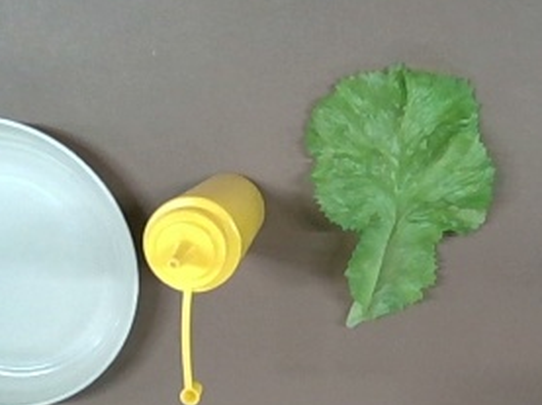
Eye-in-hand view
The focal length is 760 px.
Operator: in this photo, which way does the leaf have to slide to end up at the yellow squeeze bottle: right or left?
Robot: left
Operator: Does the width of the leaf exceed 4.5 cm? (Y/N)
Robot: Y.
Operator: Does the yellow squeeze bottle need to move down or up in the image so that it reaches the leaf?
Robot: up
